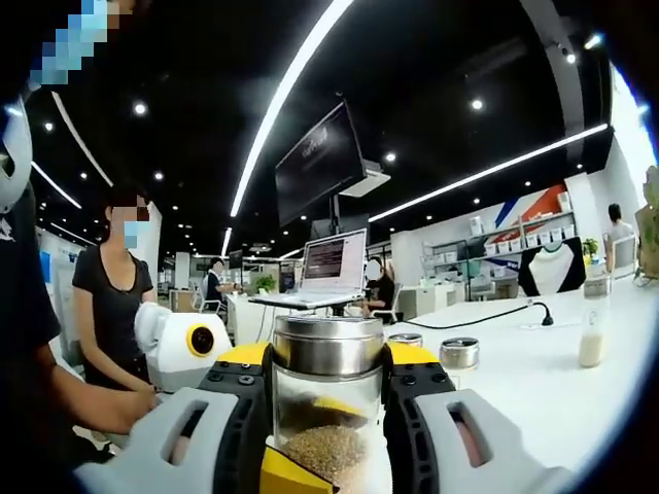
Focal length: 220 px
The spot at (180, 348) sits 116 mm from the camera.
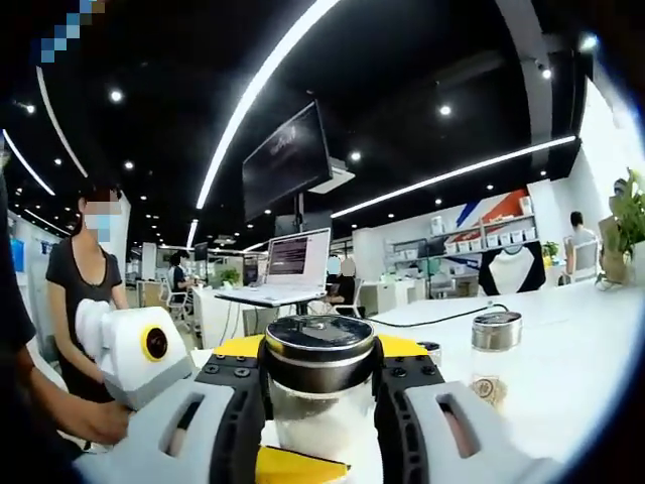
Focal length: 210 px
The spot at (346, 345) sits 81 mm from the camera.
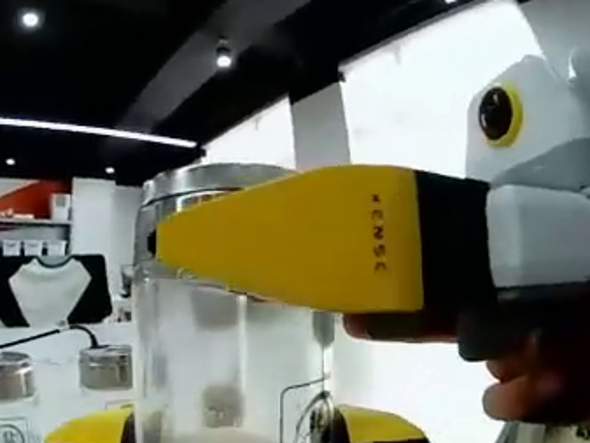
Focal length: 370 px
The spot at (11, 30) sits 2057 mm from the camera.
